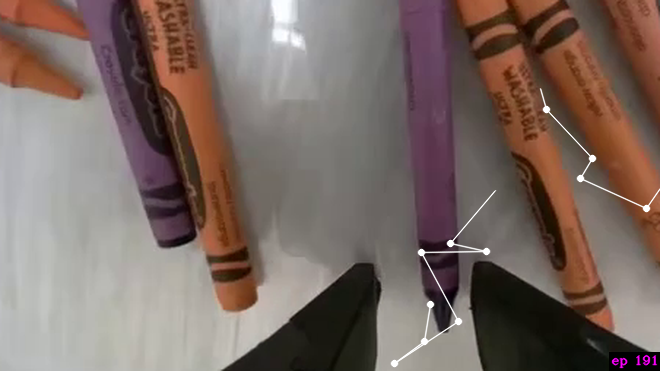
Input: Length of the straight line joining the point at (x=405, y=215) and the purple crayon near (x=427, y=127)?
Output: Roughly 20mm.
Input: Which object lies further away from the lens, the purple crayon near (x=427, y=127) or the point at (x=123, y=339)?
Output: The point at (x=123, y=339).
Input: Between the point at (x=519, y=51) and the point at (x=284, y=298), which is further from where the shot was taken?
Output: The point at (x=284, y=298).
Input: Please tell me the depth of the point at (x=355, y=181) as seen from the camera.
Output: Roughly 99mm.
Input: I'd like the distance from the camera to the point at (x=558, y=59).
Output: Roughly 80mm.
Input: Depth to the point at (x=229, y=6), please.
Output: Roughly 91mm.
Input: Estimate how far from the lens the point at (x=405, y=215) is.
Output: Roughly 100mm.
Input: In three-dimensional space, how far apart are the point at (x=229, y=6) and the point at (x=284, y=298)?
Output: Roughly 62mm.
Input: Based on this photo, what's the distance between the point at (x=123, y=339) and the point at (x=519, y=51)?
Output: Roughly 108mm.
